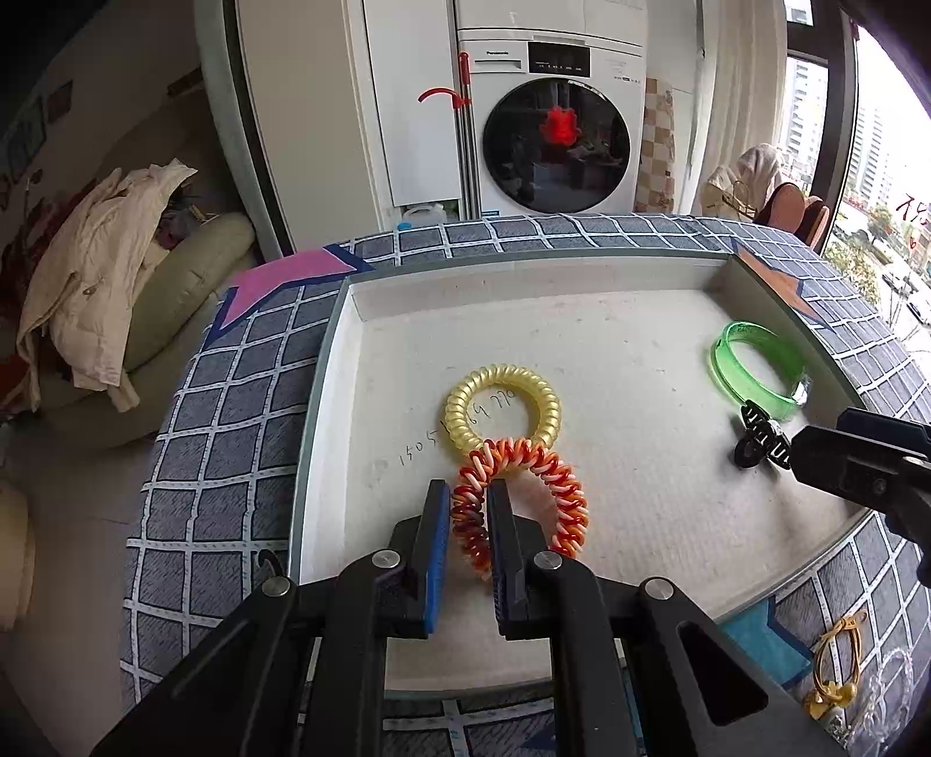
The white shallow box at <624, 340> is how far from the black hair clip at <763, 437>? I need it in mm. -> 99
